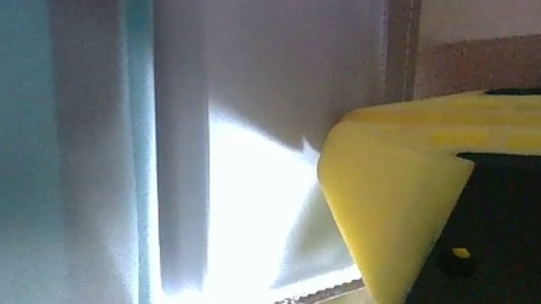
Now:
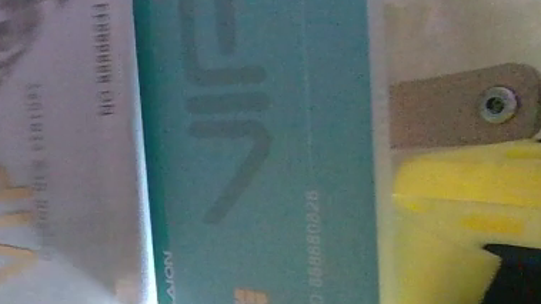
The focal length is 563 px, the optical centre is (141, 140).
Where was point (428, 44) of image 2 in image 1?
[509, 3]
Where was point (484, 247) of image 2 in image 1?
moved
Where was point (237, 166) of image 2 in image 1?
moved
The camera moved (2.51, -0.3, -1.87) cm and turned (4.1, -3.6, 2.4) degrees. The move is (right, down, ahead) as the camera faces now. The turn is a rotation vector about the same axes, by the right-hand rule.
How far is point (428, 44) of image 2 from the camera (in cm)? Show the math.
In image 1: (509, 3)
Lens distortion: small
Without the rotation = (509, 3) rotated by (-4.1, 3.6, -2.4) degrees = (550, 24)
Parallax in x = 550 − 428 = 122 px
Pixels from centre = 550 − 141 = 409 px
Depth = (focal length × move right − pixels from centre × move ahead) / parallax = (563 × 2.51 − 409 × (-1.87)) / 122 = (1413.13 − (-764.83)) / 122 = 2177.96 / 122 = 17.9 cm
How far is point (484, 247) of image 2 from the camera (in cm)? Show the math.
In image 1: it moved, so can't triangulate
Estimated depth ≈ 9.2 cm
